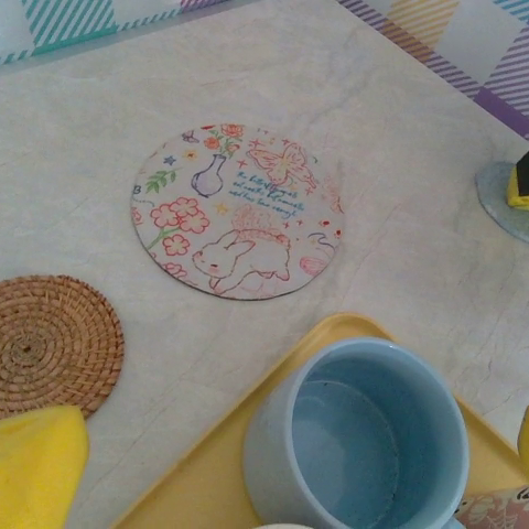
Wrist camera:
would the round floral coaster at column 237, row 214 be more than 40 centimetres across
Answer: no
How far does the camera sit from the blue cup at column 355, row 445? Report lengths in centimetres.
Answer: Approximately 27 centimetres.
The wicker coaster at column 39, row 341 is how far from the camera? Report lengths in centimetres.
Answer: I'd say 26 centimetres.
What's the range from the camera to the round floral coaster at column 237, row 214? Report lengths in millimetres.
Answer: Roughly 351 millimetres.
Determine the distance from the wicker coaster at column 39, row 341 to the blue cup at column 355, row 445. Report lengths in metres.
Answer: Approximately 0.20 metres.
